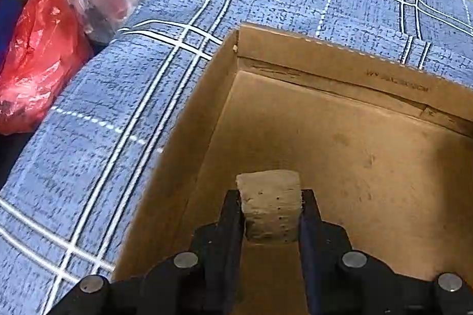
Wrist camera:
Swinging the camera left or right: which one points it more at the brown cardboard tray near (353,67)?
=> Right
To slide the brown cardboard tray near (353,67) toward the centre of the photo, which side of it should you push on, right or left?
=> Right
